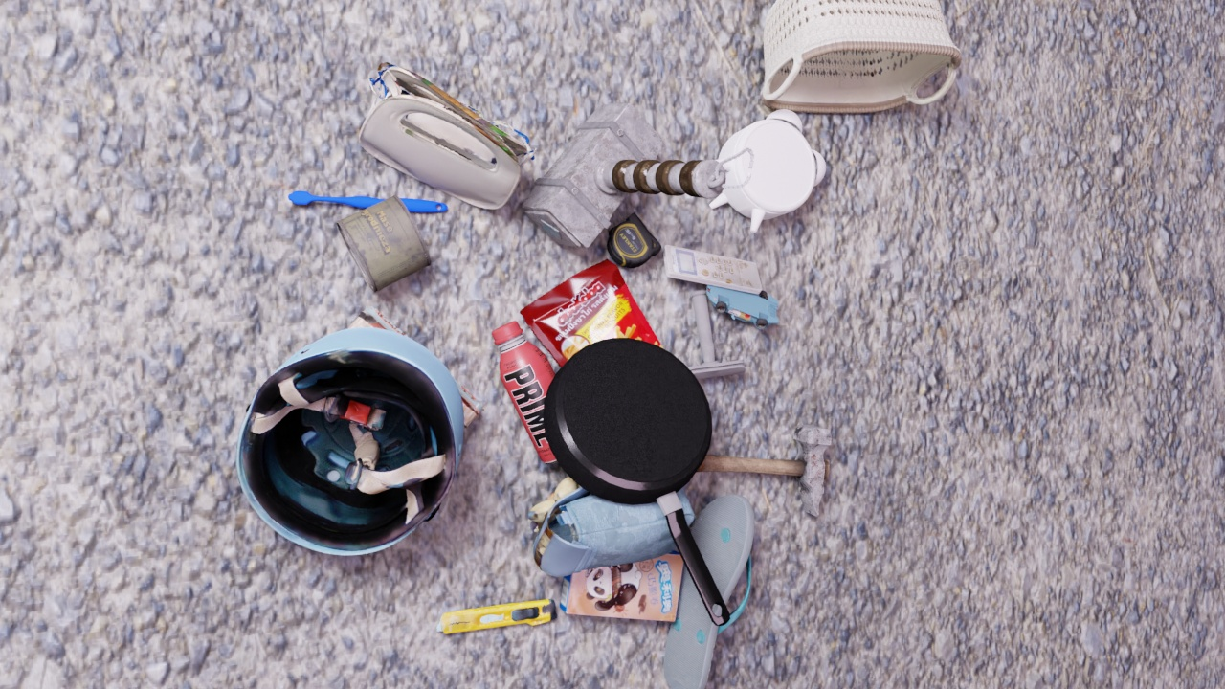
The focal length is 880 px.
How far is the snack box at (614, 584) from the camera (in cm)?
112.5
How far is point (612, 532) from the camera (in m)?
0.997
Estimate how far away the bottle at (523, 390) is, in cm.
107.5
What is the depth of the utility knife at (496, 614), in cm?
108.7
